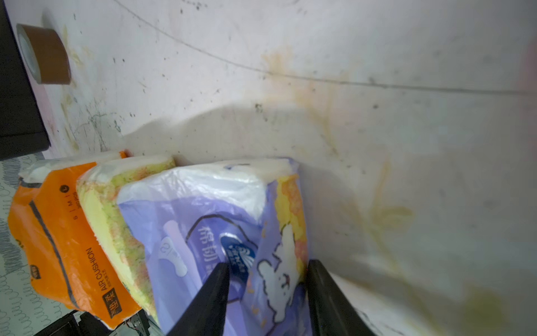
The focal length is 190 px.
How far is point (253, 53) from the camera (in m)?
0.09
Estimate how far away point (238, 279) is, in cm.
8.3
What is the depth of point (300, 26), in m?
0.07
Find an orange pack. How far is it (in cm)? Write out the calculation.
Location: (73, 275)
Endpoints: (46, 174), (88, 312)
Apparent span = sqrt((88 - 46)**2 + (312 - 174)**2) = 144 px
Actual span ~ 11.5 cm
Distance = focal length * actual span / apparent span = 190 * 11.5 / 144 = 15.2 cm
